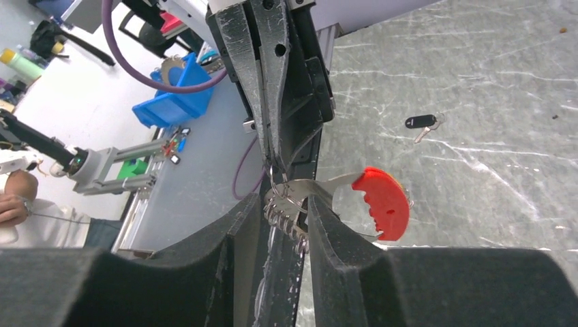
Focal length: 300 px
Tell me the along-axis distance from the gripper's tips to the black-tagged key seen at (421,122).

about 11.2 in

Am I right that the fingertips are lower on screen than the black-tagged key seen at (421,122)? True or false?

true

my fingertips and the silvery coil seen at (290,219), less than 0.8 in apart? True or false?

false

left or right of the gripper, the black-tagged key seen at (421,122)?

right

